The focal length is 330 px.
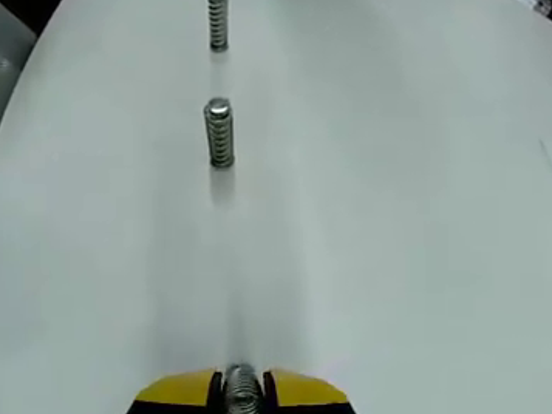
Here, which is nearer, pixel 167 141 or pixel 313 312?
pixel 313 312

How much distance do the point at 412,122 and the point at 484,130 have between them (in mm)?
93

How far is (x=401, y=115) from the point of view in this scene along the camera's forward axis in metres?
0.261

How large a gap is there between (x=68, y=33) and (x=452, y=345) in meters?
0.461

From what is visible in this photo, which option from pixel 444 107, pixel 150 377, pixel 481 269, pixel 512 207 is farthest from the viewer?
pixel 444 107

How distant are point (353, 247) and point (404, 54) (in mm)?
227

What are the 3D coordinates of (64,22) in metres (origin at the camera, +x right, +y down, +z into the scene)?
(-0.241, -0.229, 0.285)

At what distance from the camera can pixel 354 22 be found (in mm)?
315

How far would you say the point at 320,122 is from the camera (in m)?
0.245

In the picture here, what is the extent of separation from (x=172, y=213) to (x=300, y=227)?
0.082 m

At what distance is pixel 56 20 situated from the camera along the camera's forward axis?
0.942 ft

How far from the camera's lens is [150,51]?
26.4cm

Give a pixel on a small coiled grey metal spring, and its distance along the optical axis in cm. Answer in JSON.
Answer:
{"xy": [240, 403], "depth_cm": 9.7}

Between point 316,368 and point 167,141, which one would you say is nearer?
point 316,368

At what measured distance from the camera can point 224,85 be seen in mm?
251

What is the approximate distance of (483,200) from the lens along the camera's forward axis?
0.238m

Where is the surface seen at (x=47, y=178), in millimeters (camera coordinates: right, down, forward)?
(-169, -25, 201)

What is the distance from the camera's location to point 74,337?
160mm
